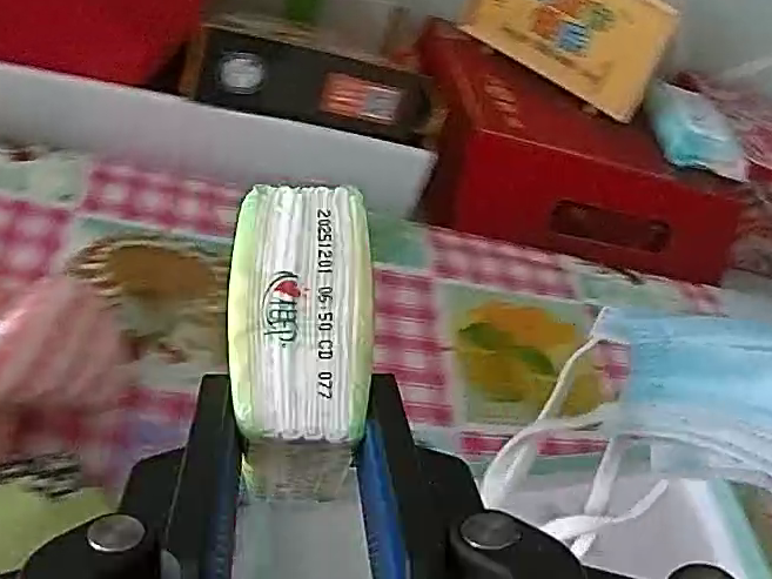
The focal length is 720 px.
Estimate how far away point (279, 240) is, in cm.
12.0
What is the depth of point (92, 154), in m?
0.537
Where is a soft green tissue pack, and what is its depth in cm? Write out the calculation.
Location: (302, 309)
Edge pixels: (300, 187), (300, 497)
Apparent size = 497 - 187 = 310 px
Actual size ≈ 5.3 cm
Distance = focal length * actual size / apparent size = 720 * 5.3 / 310 = 12.3 cm
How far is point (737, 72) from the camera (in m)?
0.799
